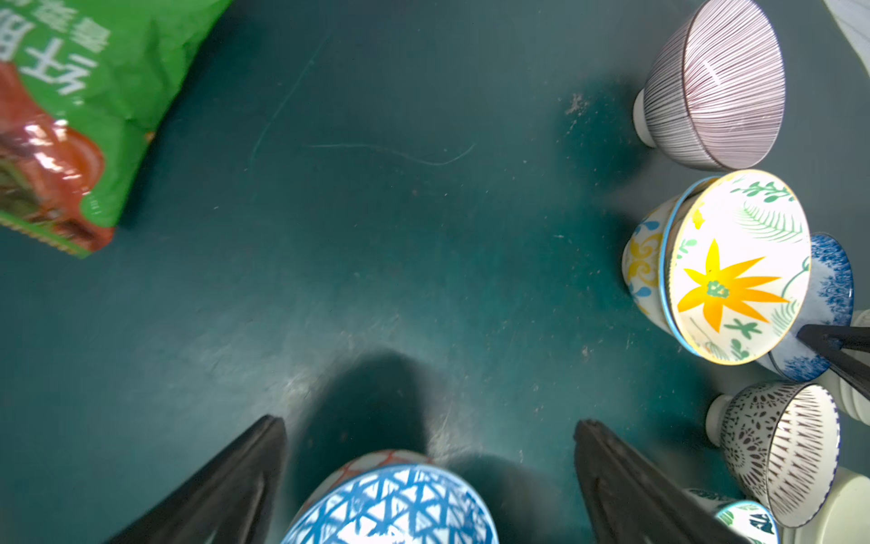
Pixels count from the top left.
Q1. Which do the jaws come closer to, the yellow floral bowl at [735, 269] or the blue triangle-patterned bowl at [390, 504]?
A1. the blue triangle-patterned bowl

